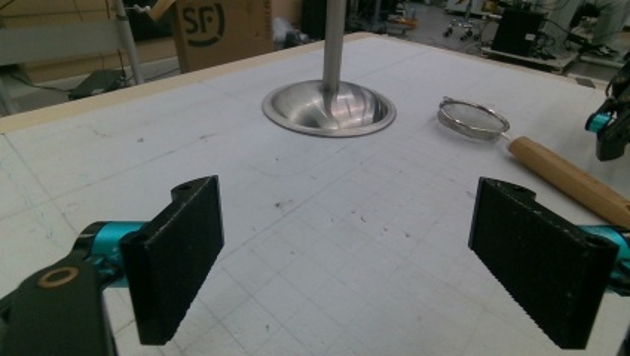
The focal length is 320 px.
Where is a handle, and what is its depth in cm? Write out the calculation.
Location: (575, 183)
Edge pixels: (564, 193), (580, 169)
Size in pixels = sqrt((580 - 564)^2 + (193 - 169)^2) = 29 px
Physical size: about 2.1 cm
Distance from the camera = focal length * physical size / size in pixels = 320 * 2.1 / 29 = 23.2 cm
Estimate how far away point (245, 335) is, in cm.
15.1
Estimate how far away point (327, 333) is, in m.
0.155
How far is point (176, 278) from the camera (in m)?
0.074
